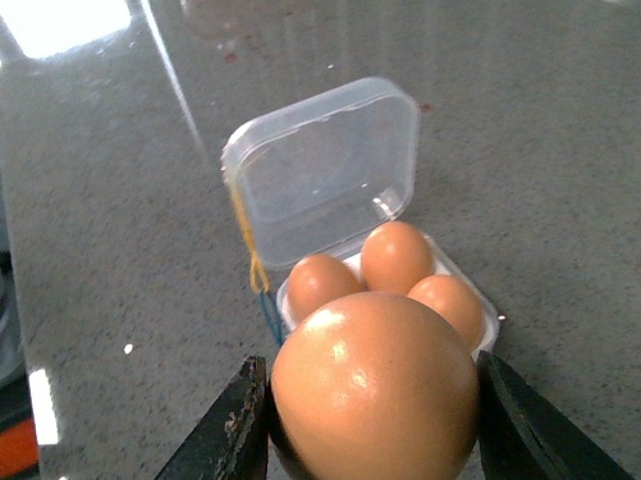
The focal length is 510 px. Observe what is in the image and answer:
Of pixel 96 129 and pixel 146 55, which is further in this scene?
pixel 146 55

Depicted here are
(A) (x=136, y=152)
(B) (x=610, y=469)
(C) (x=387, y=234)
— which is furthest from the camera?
(A) (x=136, y=152)

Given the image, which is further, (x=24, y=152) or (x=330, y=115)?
(x=24, y=152)

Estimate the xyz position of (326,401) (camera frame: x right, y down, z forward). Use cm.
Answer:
(0.1, 2.7, 8.4)

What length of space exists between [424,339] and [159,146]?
0.461m

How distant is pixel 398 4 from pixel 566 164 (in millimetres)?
381

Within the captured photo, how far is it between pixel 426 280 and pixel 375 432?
0.184m

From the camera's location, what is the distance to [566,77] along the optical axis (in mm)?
478

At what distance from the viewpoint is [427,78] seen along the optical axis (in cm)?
52.0

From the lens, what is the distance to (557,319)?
0.295 meters

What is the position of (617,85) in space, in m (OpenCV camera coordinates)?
(0.263, -0.137, 0.454)

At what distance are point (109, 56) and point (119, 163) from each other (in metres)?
0.274

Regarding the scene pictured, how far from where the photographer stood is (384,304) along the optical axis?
0.094 m

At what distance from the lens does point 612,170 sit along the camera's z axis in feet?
1.234

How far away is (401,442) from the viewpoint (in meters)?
0.081

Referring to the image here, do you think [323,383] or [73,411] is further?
[73,411]

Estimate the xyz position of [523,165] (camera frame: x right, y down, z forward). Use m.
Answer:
(0.159, -0.058, 0.399)

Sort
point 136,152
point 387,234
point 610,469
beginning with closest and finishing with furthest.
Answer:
point 610,469, point 387,234, point 136,152

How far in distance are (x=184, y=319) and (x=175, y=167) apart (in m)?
0.183

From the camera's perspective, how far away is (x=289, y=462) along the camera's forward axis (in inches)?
3.51

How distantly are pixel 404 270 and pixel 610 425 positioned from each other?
0.416 ft

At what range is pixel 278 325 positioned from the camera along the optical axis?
31.7cm

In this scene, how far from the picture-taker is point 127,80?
621 mm
